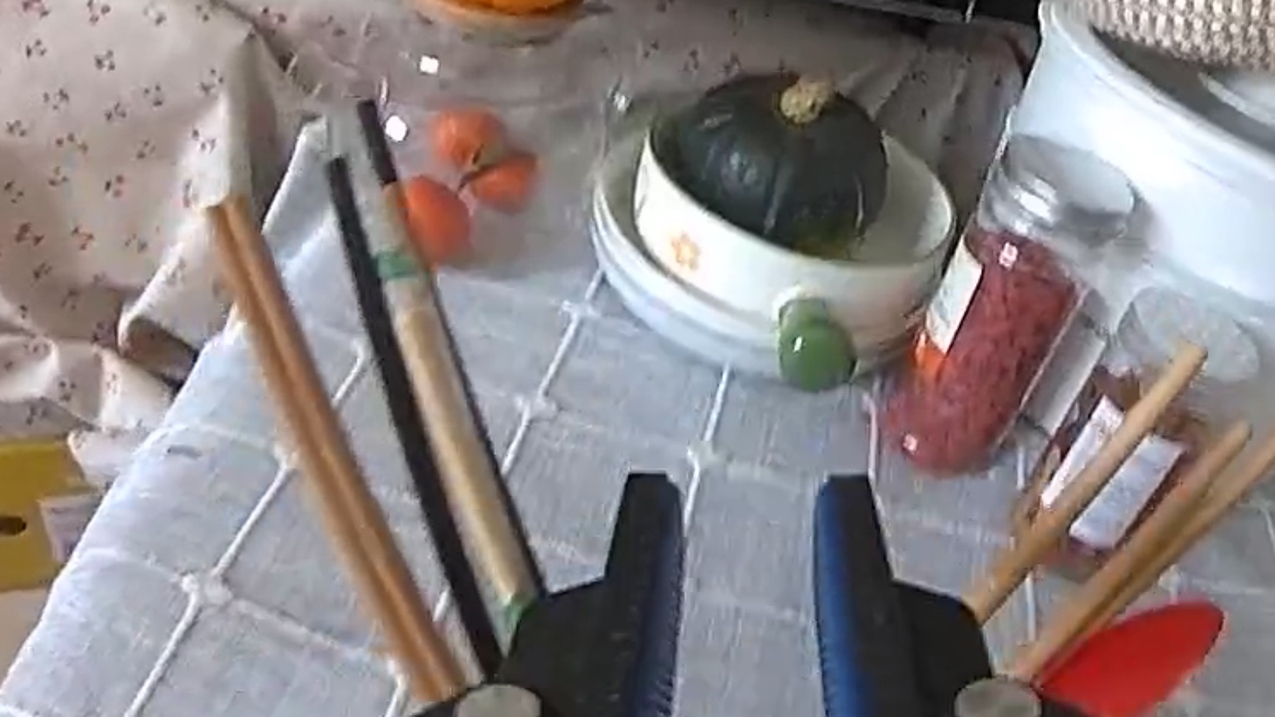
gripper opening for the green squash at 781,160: 9.5cm
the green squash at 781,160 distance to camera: 46.0cm
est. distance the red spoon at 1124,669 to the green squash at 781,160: 30.3cm
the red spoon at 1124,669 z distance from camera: 18.8cm
